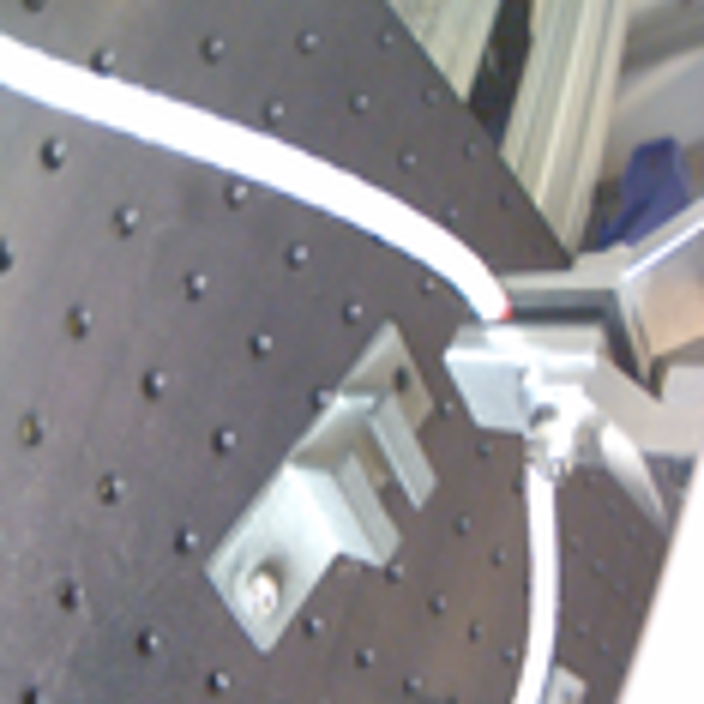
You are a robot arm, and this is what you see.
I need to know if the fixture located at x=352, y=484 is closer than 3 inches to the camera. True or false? false
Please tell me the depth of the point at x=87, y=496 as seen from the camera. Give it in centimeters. around 15.6 centimeters
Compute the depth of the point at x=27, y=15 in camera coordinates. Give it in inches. around 5.8 inches
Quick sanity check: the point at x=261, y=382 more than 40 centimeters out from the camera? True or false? false
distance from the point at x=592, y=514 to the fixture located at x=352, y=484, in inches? around 6.6 inches
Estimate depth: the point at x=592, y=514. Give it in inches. around 11.4 inches
